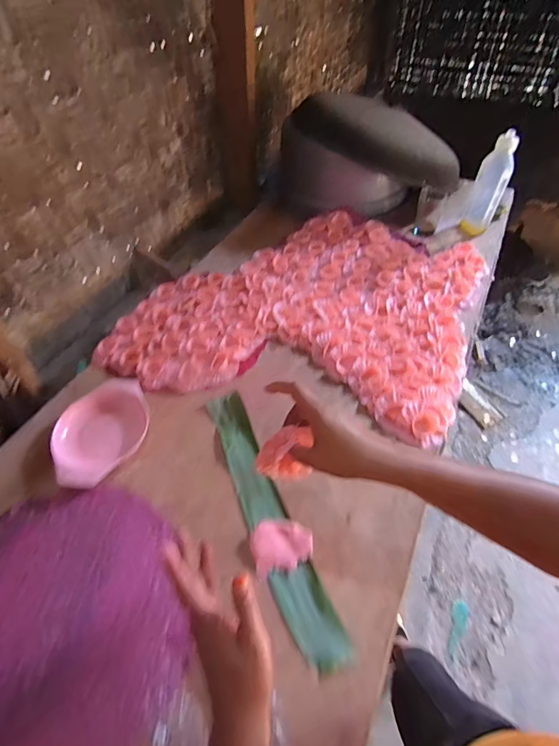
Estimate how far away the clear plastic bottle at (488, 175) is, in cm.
93.5
